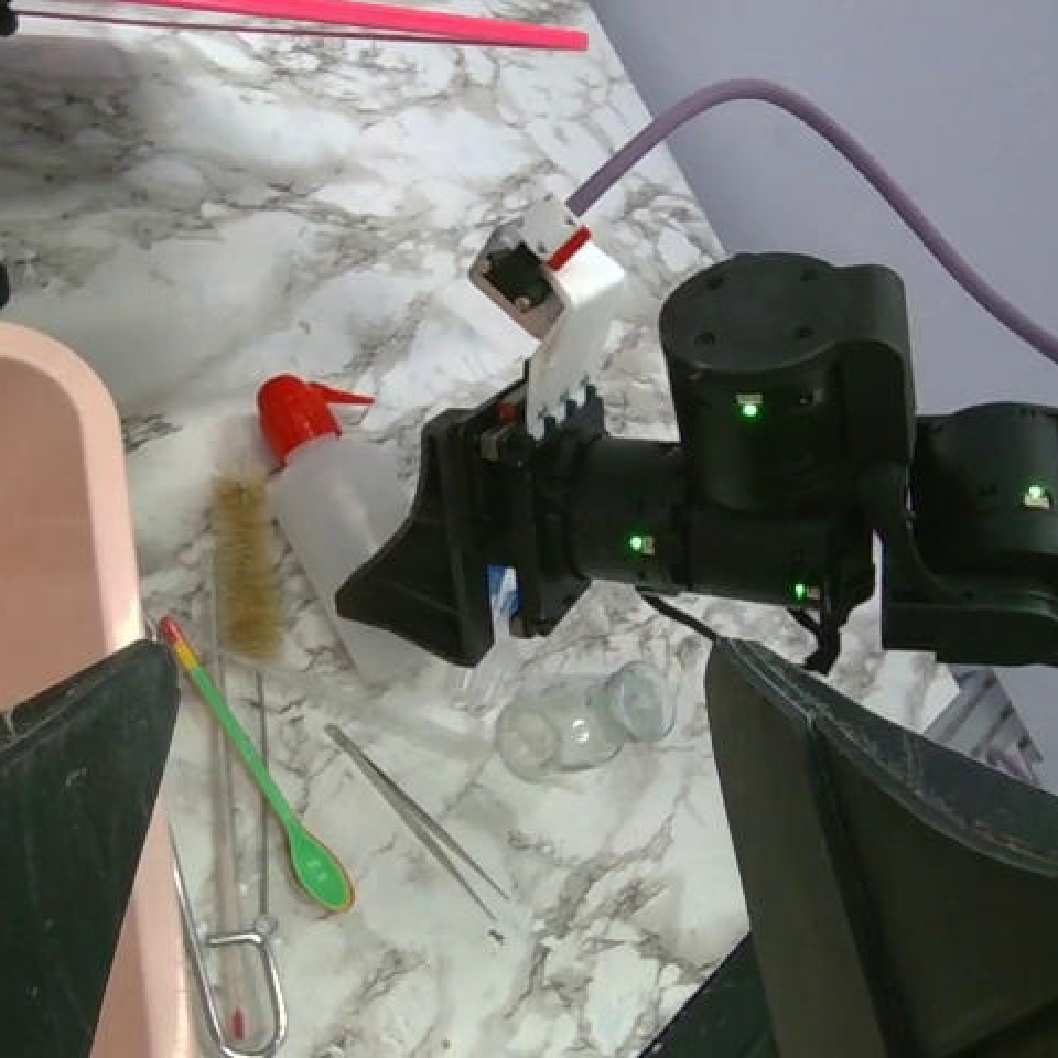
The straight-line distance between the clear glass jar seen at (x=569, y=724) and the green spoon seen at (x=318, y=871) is 13.9 cm.
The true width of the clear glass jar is 4.6 cm.
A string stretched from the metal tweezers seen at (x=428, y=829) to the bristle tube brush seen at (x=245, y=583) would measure 14.5 cm.
